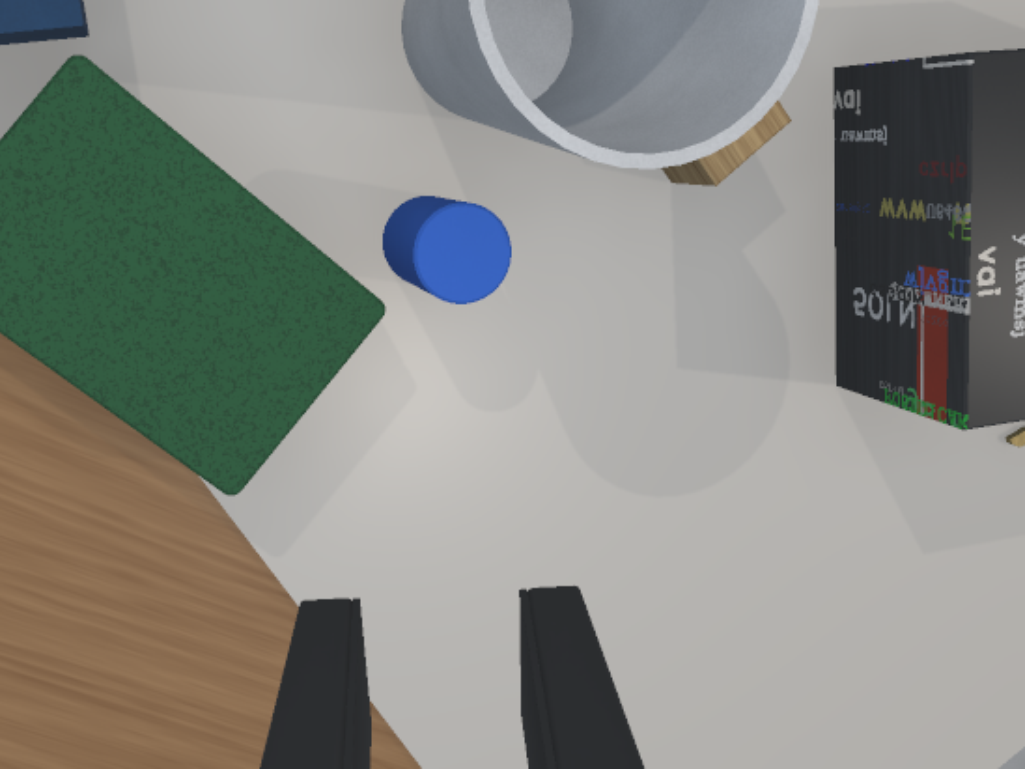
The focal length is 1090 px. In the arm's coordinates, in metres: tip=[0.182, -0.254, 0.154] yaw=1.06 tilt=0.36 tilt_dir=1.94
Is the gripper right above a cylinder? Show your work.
Cylinder: pixel (447, 249)
Where the gripper would land: (261, 342)
Offset right in the picture ≈ 0.047 m
Offset up in the picture ≈ 0.022 m
Picture right, in the arm's axes = (cos(yaw), sin(yaw)) = (cos(1.06), sin(1.06)) = (0.489, 0.872)
Picture up, in the arm's axes = (-sin(yaw), cos(yaw)) = (-0.872, 0.489)
Move = offset right × picture right + offset up × picture up = 0.047 × (0.489, 0.872) + 0.022 × (-0.872, 0.489) = (0.004, 0.052) m
Target = tip + move = (0.182, -0.254) + (0.004, 0.052) = (0.186, -0.202) m
Distance to move = √(0.004² + 0.052²) = 0.052 m
Lined up (within 0.02 m)? 0.052 ≥ 0.02, so no
